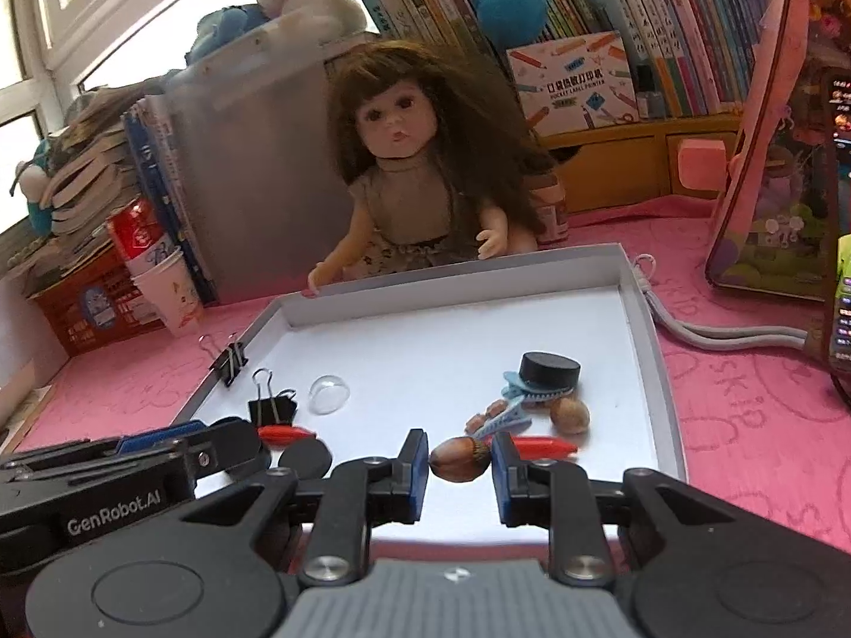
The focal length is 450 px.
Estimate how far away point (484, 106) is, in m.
0.331
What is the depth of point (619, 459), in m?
0.198
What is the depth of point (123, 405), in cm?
37.7
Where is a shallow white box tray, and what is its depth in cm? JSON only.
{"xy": [421, 345], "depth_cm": 32.0}
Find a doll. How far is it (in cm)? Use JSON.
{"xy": [435, 150], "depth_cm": 35.2}
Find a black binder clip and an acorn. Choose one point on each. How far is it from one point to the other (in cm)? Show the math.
Black binder clip: at (276, 410), depth: about 27.8 cm
Acorn: at (461, 458), depth: about 13.8 cm
Offset across the image: about 12.3 cm
Depth offset = 27.8 - 13.8 = 14.0 cm
Straight-line distance = sqrt(offset across the image^2 + depth offset^2) = sqrt(12.3^2 + 14.0^2) = 18.6 cm
